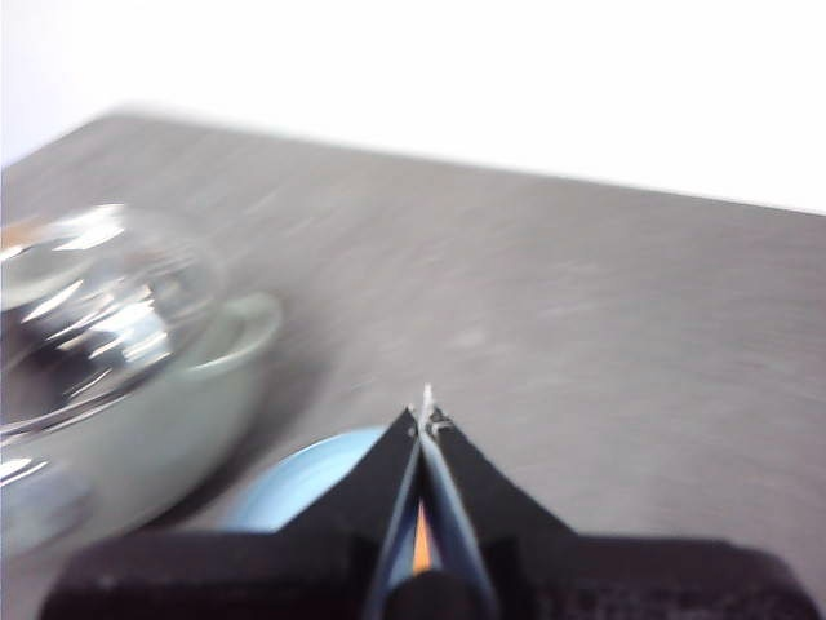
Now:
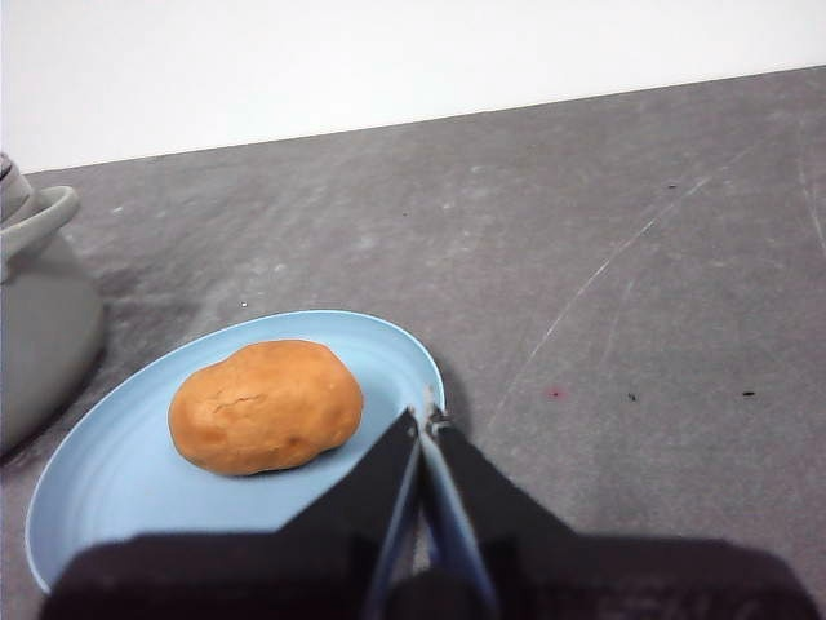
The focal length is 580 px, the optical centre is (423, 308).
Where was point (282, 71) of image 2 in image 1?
[423, 93]
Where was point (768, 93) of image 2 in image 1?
out of view
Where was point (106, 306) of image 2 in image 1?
hidden
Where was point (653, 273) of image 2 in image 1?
[712, 473]
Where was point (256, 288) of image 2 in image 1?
[374, 363]
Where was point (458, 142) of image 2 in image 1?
[572, 221]
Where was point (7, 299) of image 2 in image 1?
[207, 398]
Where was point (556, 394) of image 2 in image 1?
hidden
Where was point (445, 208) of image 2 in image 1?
[547, 315]
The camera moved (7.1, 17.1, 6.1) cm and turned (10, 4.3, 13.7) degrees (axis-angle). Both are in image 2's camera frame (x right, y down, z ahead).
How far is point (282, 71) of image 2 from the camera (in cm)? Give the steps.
Same point in image 1: (423, 93)
Lens distortion: small
With the camera's turn undone = (423, 93) rotated by (-10, -4.3, -13.7) degrees = (344, 211)
Parallax in y = 211 - 71 = 140 px
Pixels from centre = 211 - 308 = -97 px
Depth = (focal length * move down - pixels from centre * move ahead) / parallax = (580 * 17.1 - (-97) * 6.1) / 140 = (9918 - (-591.7)) / 140 = 10509.7 / 140 = 75.1 cm
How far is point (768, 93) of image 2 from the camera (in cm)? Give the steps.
Same point in image 1: out of view, so can't triangulate
Depth by eye ≈ 60.3 cm
